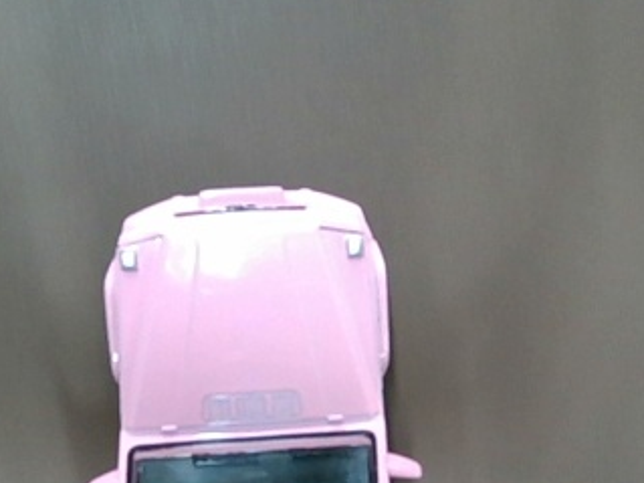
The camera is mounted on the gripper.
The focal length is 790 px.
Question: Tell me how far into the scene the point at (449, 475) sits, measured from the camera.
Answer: 7 inches

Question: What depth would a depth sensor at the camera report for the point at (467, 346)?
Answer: 7 inches

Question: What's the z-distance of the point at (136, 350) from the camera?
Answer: 5 inches

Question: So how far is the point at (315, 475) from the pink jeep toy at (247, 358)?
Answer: 1 inch

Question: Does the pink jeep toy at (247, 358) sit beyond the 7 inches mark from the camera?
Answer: no

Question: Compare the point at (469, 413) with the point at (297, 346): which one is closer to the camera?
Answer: the point at (297, 346)

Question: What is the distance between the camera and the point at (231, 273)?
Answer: 5 inches

